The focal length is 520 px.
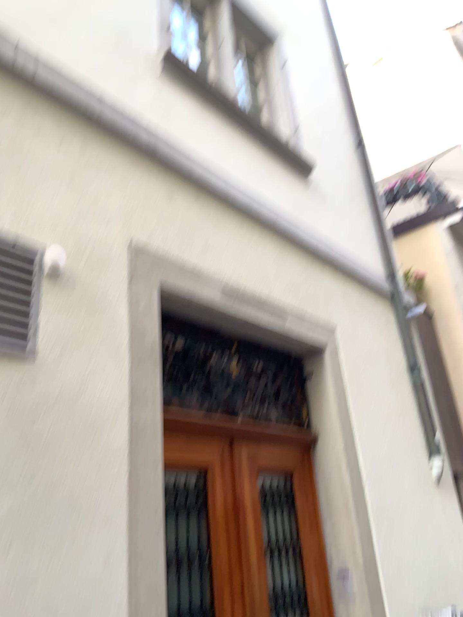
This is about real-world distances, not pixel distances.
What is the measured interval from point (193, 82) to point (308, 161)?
59.2 inches

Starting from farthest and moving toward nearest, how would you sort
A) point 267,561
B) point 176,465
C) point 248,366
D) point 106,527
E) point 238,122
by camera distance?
point 238,122 → point 248,366 → point 267,561 → point 176,465 → point 106,527

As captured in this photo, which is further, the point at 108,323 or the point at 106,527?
the point at 108,323

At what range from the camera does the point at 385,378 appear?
4.53m

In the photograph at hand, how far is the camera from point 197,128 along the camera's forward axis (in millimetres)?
3545

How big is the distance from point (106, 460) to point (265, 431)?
1.39m

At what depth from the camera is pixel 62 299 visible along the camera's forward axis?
2.21 m

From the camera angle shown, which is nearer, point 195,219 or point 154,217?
point 154,217

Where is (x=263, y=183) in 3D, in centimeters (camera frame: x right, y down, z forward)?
(23, -95, 398)

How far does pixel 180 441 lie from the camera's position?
9.25 ft

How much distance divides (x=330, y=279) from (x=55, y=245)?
262 cm

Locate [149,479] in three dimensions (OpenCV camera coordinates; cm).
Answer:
(-36, 74, 222)

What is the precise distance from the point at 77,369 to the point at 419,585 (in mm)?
3132

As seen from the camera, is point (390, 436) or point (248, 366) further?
point (390, 436)

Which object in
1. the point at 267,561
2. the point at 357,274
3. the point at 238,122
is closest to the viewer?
the point at 267,561

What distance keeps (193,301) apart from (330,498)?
1.67 m

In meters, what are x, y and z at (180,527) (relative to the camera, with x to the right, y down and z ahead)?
(-0.27, 1.17, 2.73)

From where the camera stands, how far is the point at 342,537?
3.31 meters

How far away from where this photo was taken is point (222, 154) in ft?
12.0

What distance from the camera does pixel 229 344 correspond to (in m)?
3.36

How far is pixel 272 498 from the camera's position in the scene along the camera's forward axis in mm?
3297

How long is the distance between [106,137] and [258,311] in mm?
1388

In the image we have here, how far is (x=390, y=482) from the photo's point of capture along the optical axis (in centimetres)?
388
